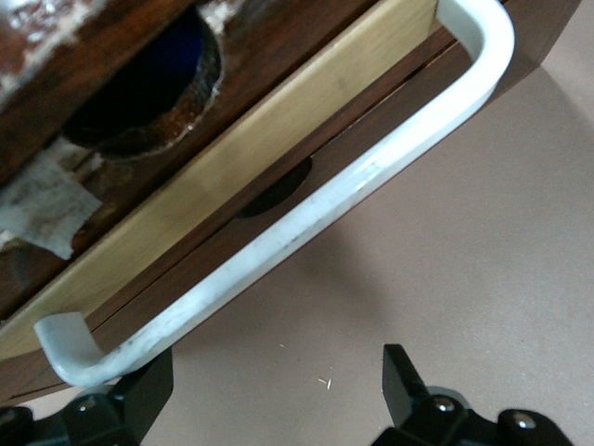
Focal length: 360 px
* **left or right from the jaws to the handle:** right
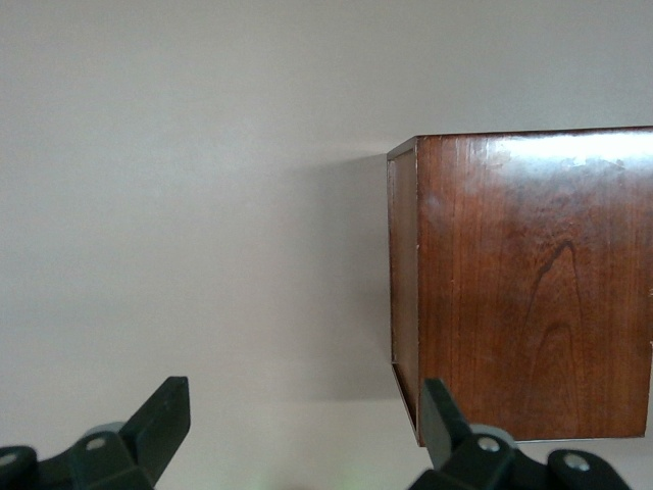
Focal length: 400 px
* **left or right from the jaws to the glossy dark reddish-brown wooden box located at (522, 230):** right
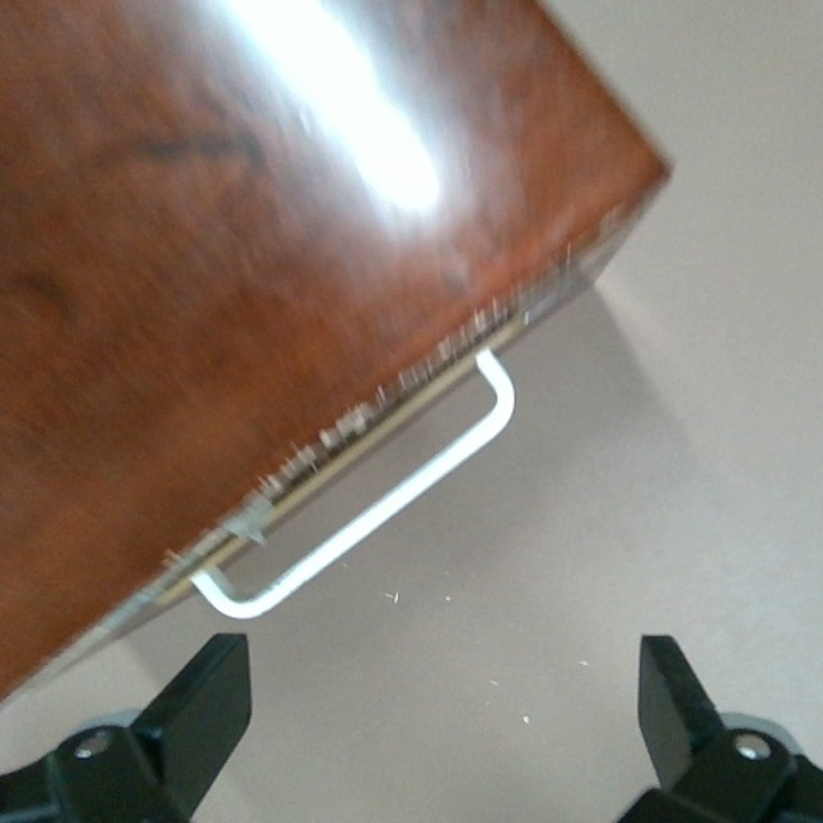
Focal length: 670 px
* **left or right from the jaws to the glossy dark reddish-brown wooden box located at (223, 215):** left
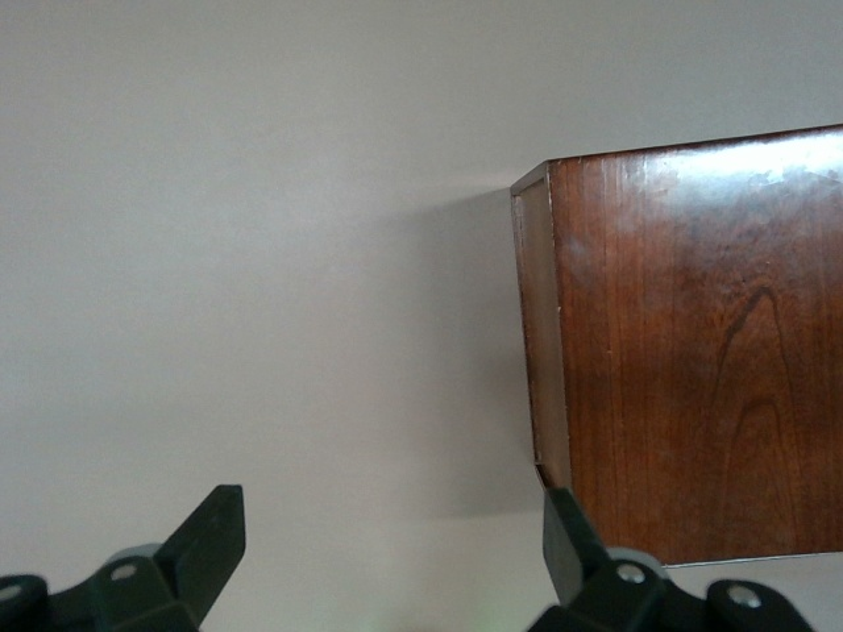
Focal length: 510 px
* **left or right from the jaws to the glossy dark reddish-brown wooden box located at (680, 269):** right
